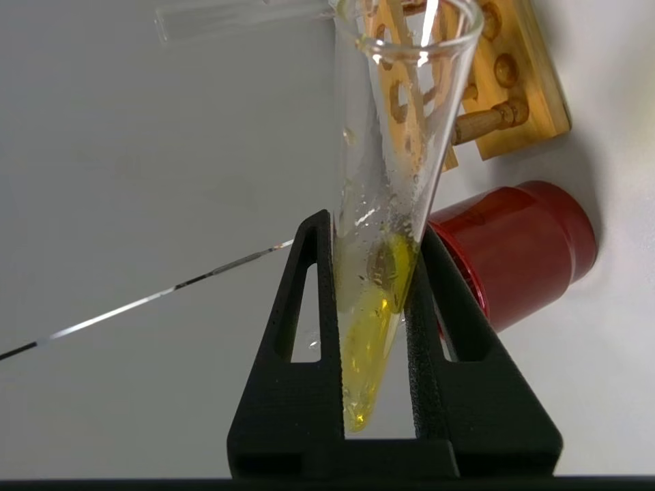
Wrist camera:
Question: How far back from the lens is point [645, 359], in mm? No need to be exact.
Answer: 255

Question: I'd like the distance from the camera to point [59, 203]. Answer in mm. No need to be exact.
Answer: 368

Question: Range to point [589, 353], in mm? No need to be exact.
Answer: 293

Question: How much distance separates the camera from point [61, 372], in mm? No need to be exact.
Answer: 367

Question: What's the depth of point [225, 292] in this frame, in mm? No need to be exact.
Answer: 408

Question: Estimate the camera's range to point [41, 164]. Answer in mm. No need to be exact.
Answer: 364

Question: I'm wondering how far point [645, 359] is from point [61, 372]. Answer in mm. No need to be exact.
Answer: 426

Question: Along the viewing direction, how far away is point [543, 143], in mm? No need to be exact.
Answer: 263

